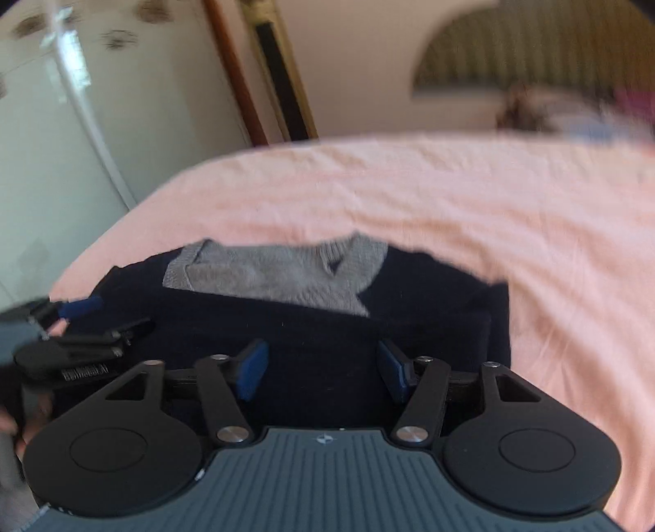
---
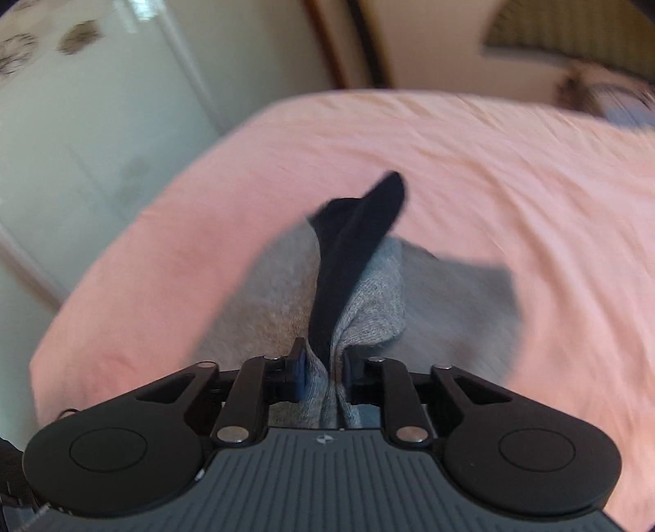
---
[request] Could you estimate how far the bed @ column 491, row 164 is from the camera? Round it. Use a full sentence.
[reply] From the viewpoint of this photo, the bed @ column 491, row 164 is 13 inches away.
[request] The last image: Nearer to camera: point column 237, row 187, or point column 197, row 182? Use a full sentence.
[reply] Comparing point column 237, row 187 and point column 197, row 182, the smaller distance from the camera belongs to point column 237, row 187.
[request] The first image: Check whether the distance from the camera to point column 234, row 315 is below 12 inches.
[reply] yes
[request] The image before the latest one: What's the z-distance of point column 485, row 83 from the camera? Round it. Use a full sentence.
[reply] Looking through the camera, point column 485, row 83 is about 33 inches away.
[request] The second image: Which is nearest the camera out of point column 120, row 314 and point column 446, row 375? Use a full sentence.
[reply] Of point column 120, row 314 and point column 446, row 375, the one in front from the camera's view is point column 446, row 375.
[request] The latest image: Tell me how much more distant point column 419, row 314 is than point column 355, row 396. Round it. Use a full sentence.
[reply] Seen from the camera, point column 419, row 314 lies further off than point column 355, row 396 by about 6 inches.
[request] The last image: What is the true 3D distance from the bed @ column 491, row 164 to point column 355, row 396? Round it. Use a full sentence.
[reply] A string stretched from the bed @ column 491, row 164 to point column 355, row 396 would measure 14 inches.
